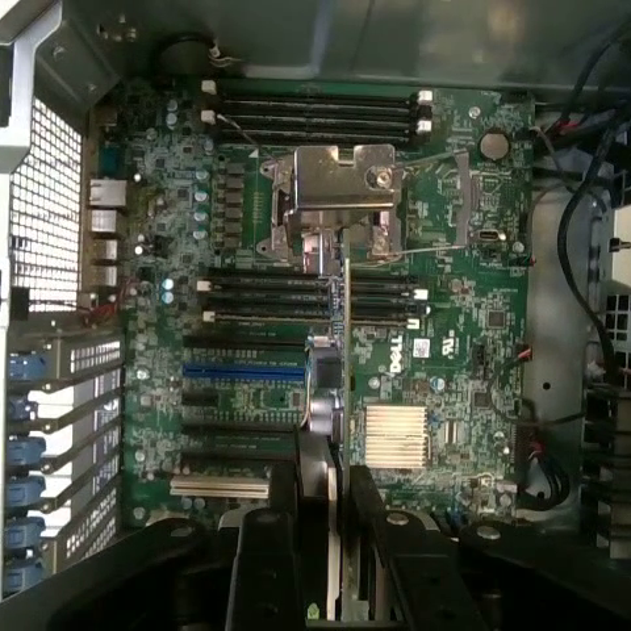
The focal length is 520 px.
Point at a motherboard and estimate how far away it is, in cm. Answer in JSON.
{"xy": [258, 338], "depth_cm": 36.5}
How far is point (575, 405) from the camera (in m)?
0.380
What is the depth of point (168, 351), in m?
0.367
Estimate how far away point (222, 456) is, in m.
0.366
